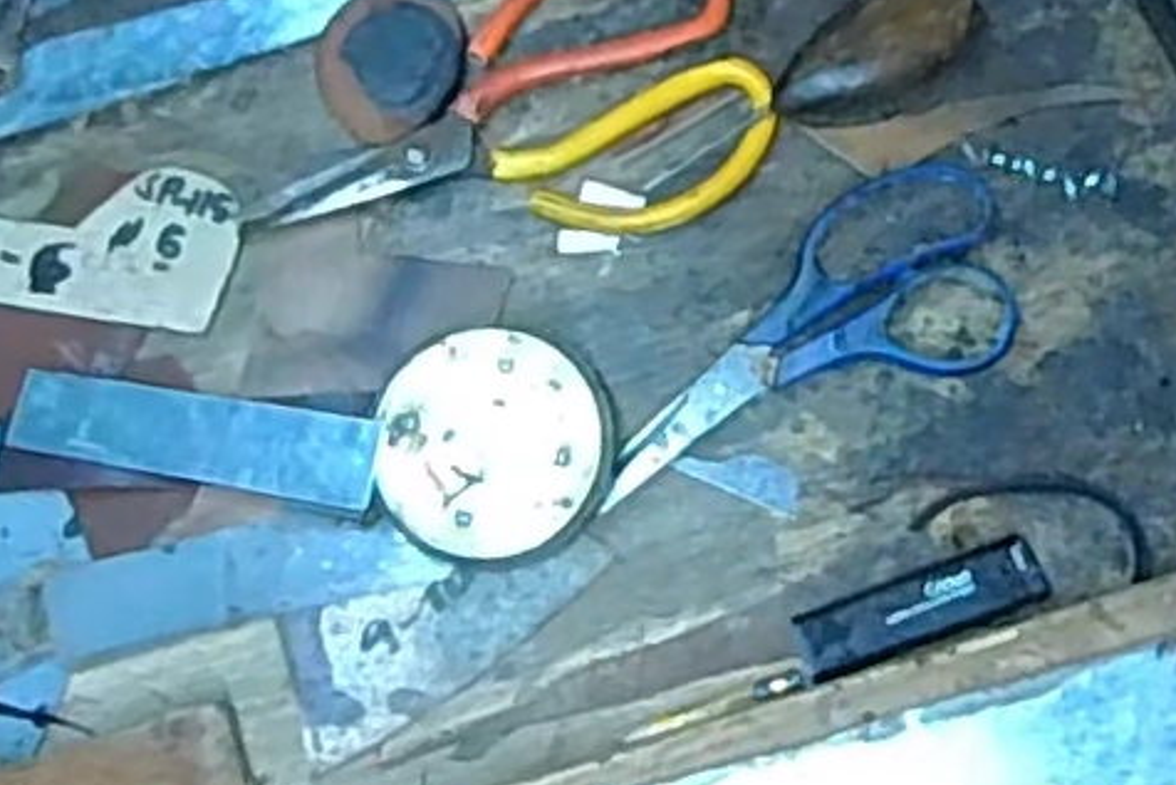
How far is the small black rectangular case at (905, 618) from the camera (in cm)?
46.0
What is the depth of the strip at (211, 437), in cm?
46.9
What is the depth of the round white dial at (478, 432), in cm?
46.6
